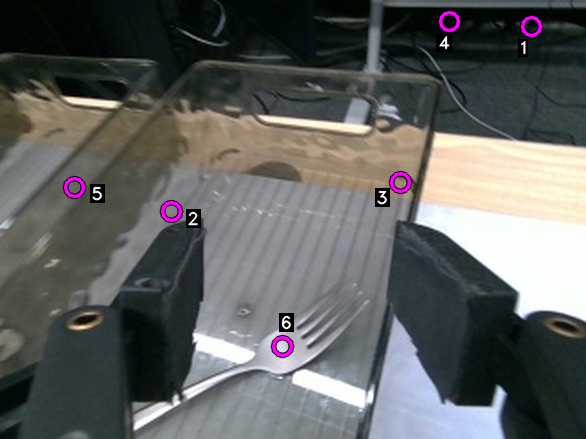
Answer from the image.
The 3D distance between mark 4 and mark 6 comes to 1775 mm.
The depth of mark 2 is 266 mm.
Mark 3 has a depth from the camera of 274 mm.
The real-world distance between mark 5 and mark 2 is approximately 68 mm.
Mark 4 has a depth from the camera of 1633 mm.
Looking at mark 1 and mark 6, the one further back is mark 1.
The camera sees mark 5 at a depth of 212 mm.
